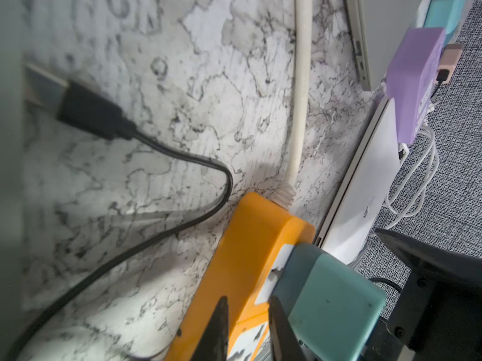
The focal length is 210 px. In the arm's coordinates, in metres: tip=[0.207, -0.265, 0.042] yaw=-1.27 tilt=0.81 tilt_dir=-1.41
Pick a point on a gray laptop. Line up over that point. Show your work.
Gray laptop: at (381, 19)
Spot straight below the gripper: (229, 292)
Offset right in the picture ≈ 0.142 m
Offset up in the picture ≈ 0.108 m
Picture right, in the arm's axes = (cos(yaw), sin(yaw)) = (cos(-1.27), sin(-1.27)) = (0.296, -0.955)
Picture up, in the arm's axes = (-sin(yaw), cos(yaw)) = (0.955, 0.296)
Move = offset right * picture right + offset up * picture up = 0.142 * (0.296, -0.955) + 0.108 * (0.955, 0.296) = (0.145, -0.104) m
New position = tip + move = (0.207, -0.265) + (0.145, -0.104) = (0.352, -0.369) m
Distance to move = sqrt(0.145^2 + (-0.104)^2) = 0.178 m
Lined up to begin with (within 0.02 m)? 0.178 >= 0.02, so no
